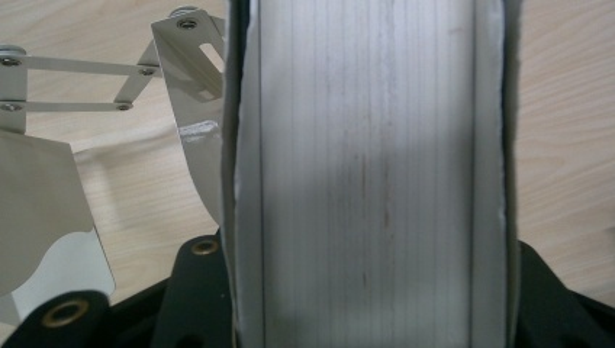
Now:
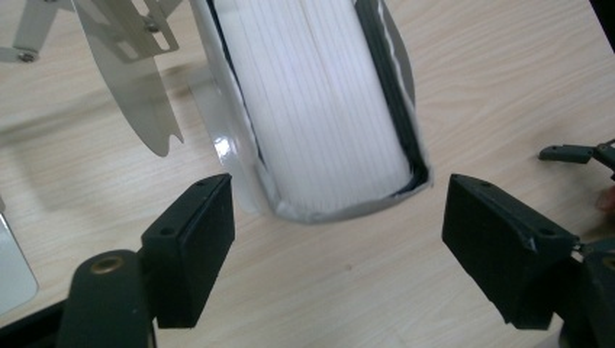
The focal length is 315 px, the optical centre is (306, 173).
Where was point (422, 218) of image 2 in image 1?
hidden
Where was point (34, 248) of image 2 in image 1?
[114, 253]
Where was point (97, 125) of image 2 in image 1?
[172, 150]
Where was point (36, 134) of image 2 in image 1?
[122, 153]
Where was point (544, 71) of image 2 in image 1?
out of view
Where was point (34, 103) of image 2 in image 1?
[122, 125]
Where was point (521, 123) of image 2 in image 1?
[605, 190]
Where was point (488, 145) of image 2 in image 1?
[558, 210]
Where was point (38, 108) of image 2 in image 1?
[125, 129]
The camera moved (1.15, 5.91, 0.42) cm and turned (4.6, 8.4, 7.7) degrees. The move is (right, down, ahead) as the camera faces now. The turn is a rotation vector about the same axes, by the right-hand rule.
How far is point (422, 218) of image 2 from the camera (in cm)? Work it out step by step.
Same point in image 1: hidden, so can't triangulate
Depth by eye ~ 29.8 cm
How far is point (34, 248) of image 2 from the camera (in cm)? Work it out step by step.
Same point in image 1: (114, 253)
Lens distortion: small
Without the rotation = (114, 253) rotated by (-4.6, -8.4, -7.7) degrees = (54, 323)
Disparity in y = 323 - 248 = 75 px
Pixels from centre = 323 - 173 = 150 px
Depth = (focal length * move down - pixels from centre * move ahead) / disparity = (315 * 5.91 - 150 * 0.42) / 75 = (1861.65 - 63) / 75 = 1798.65 / 75 = 24.0 cm
